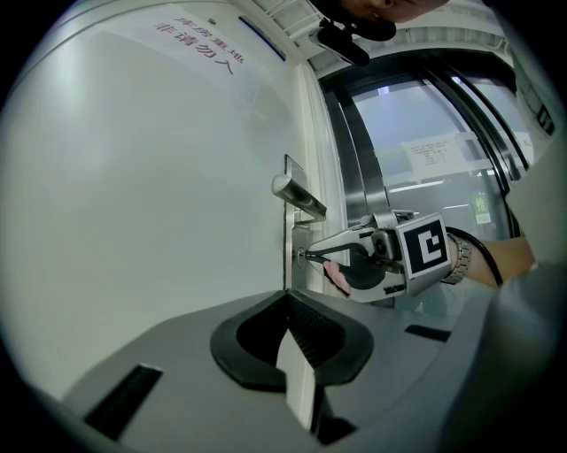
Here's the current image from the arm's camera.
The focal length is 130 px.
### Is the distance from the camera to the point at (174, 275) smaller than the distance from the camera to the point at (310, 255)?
Yes.

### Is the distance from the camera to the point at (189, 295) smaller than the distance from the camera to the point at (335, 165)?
Yes.

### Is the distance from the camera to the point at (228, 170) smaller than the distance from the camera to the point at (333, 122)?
Yes.

